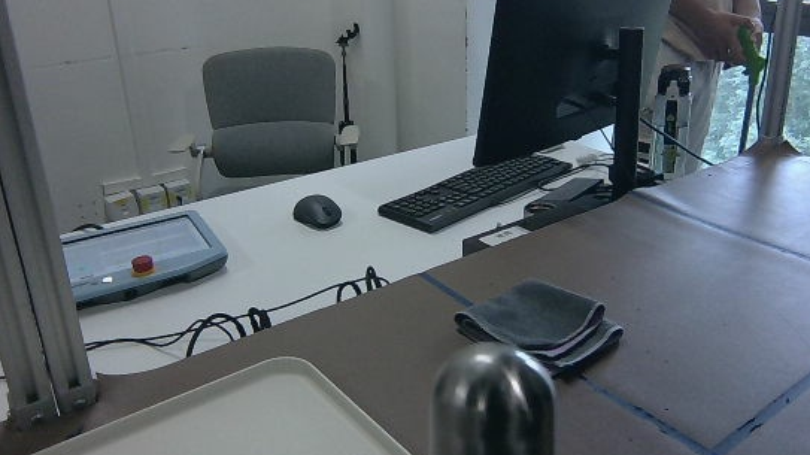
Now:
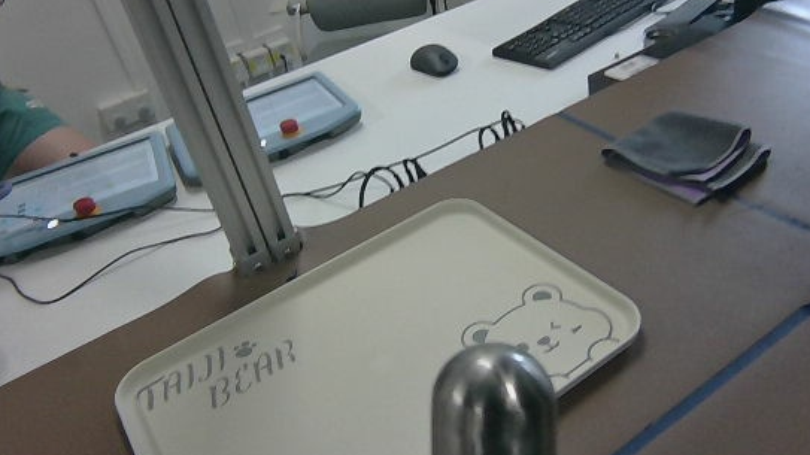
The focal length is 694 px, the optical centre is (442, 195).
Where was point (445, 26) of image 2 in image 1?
[336, 179]
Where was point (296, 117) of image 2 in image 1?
[153, 255]
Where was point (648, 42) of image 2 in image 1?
[526, 214]
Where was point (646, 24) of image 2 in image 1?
[531, 198]
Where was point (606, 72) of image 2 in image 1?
[481, 238]
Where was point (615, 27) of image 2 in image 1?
[501, 198]
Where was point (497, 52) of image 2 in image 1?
[382, 210]
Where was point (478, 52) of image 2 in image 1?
[363, 208]
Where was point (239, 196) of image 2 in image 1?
[23, 332]
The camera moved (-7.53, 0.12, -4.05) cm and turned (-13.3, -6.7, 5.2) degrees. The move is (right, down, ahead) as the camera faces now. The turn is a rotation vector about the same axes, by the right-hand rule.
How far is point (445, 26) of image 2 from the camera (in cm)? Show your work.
Same point in image 1: (336, 179)
Lens distortion: small
Corrected for the turn = (336, 179) rotated by (13.3, 6.7, -5.2) degrees = (408, 21)
Shift in x = 408 - 445 = -37 px
Pixels from centre = 408 - 442 = -34 px
Depth = (focal length × move right - pixels from centre × move ahead) / shift = (694 × (-7.53) - (-34) × (-4.05)) / (-37) = (-5225.82 - 137.7) / (-37) = -5363.52 / (-37) = 145.0 cm
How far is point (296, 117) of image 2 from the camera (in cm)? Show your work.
Same point in image 1: (153, 255)
Lens distortion: small
Corrected for the turn = (153, 255) rotated by (13.3, 6.7, -5.2) degrees = (243, 115)
Shift in x = 243 - 296 = -53 px
Pixels from centre = 243 - 442 = -199 px
Depth = (focal length × move right - pixels from centre × move ahead) / shift = (694 × (-7.53) - (-199) × (-4.05)) / (-53) = (-5225.82 - 805.95) / (-53) = -6031.77 / (-53) = 113.8 cm
